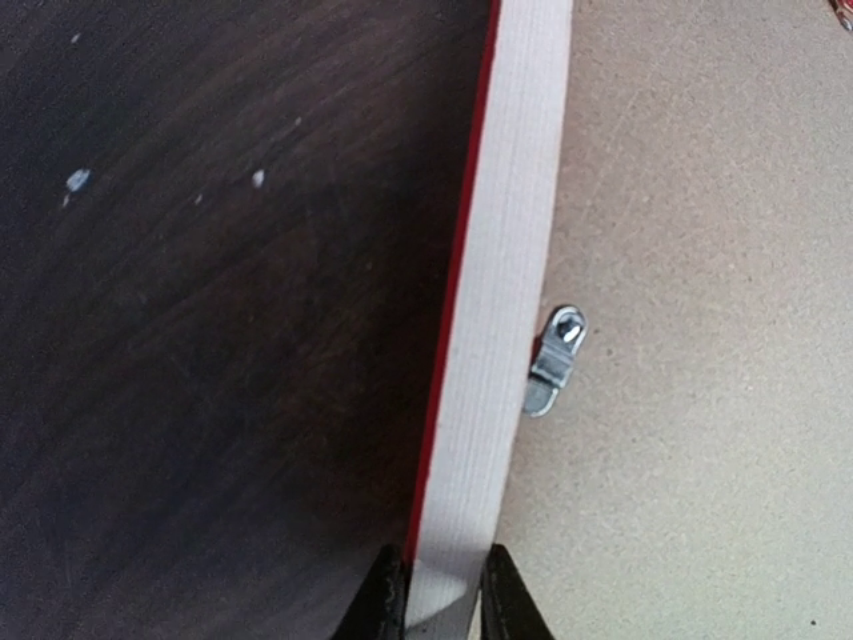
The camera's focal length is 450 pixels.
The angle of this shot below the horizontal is 84°.
